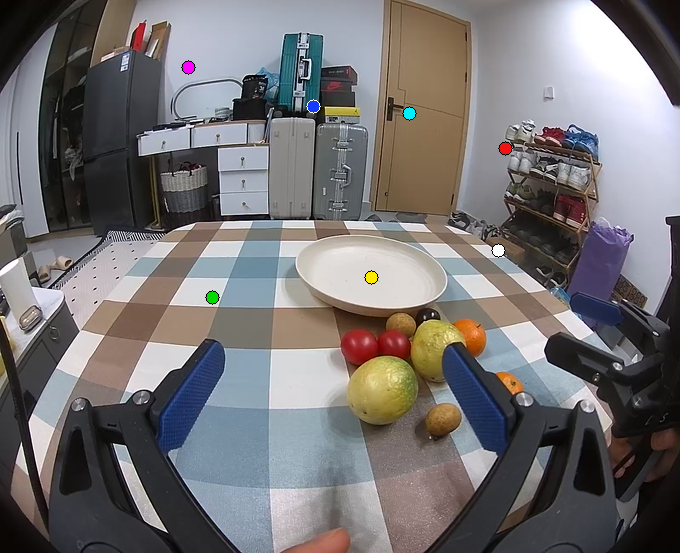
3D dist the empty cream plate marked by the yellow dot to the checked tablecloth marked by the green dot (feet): 0.7
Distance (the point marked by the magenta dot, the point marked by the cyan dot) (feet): 7.4
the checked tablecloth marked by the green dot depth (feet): 1.0
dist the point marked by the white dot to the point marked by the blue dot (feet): 5.4
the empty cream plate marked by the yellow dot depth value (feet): 1.2
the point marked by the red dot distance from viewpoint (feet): 6.3
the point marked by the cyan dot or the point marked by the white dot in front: point marked by the white dot
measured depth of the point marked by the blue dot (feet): 5.4
